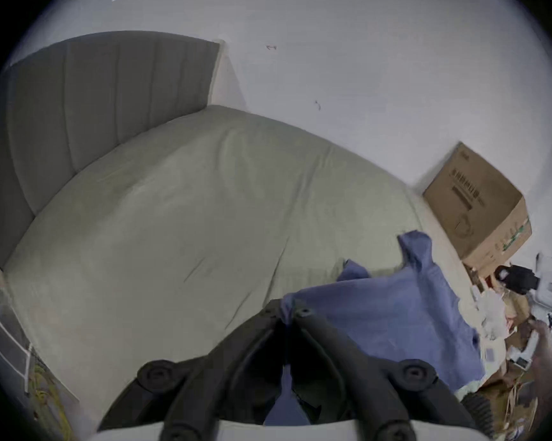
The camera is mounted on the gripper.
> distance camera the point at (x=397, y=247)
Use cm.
~42.5 cm
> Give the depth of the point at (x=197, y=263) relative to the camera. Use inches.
~9.5 in
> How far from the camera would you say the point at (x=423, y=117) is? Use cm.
~70.0 cm
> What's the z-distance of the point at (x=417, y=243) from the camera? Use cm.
~42.5 cm
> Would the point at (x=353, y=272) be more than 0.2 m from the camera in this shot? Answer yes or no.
yes
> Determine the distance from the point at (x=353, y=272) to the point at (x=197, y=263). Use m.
~0.269 m
